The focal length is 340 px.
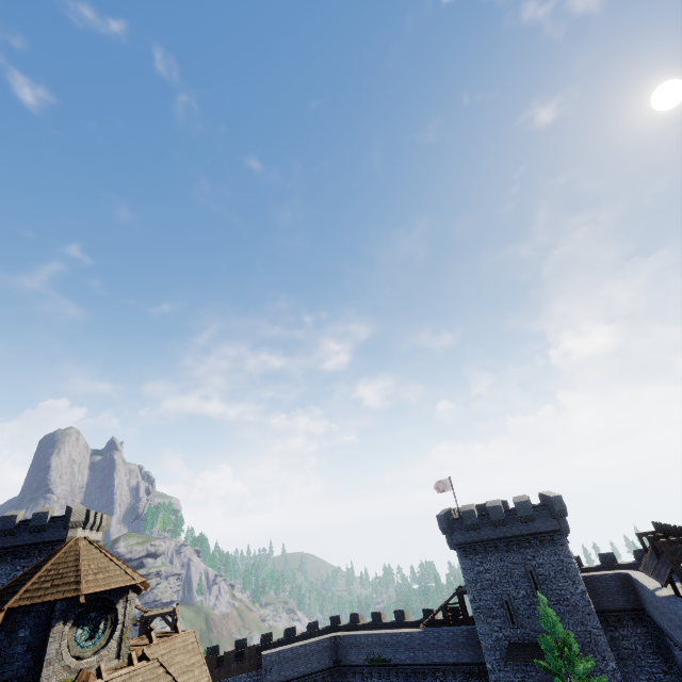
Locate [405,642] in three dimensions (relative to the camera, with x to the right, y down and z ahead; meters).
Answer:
(6.75, 31.53, 35.72)

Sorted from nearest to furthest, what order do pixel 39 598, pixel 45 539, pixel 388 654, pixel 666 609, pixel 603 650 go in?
1. pixel 39 598
2. pixel 666 609
3. pixel 603 650
4. pixel 45 539
5. pixel 388 654

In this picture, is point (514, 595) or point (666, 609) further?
point (514, 595)

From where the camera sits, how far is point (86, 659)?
13781mm

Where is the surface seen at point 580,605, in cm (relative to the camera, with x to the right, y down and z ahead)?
(2012, 2227, 2867)

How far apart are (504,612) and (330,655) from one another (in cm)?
2043

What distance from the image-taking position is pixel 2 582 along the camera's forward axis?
1232 inches

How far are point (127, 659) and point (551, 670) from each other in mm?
25717

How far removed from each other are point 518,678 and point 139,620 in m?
36.0

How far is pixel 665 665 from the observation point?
27.2 meters

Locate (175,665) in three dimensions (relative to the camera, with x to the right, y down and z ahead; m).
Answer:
(-8.09, 15.85, 16.66)

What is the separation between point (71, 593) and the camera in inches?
543

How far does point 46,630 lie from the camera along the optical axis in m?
13.1

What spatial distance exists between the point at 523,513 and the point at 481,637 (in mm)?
11638

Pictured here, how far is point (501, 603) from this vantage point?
31.0m

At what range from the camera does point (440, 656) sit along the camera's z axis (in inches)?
1337

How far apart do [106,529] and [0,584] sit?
12.0 meters

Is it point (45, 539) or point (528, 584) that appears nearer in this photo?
point (528, 584)

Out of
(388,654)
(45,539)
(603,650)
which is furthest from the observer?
(388,654)

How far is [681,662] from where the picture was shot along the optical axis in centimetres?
2500

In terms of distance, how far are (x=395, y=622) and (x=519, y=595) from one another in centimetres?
1693

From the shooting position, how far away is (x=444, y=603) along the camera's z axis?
3616 centimetres

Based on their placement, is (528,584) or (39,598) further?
(528,584)
